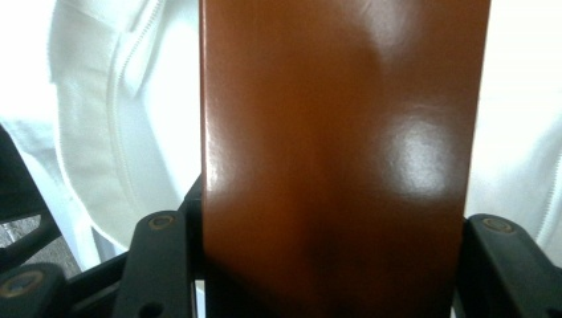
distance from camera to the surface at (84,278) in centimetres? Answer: Estimated at 6.6 centimetres.
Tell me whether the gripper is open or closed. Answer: Open, with the jaws apart around an object
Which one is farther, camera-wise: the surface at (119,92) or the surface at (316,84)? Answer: The surface at (119,92), by depth.
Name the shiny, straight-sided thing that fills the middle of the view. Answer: A glossy brown box or block
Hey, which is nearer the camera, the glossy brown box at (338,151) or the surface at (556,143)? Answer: That's the glossy brown box at (338,151).
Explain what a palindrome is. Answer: A palindrome is a word or phrase that reads the same forwards and backwards, such as "level".
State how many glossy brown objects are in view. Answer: One
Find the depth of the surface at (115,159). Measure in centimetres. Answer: It's roughly 14.5 centimetres from the lens.
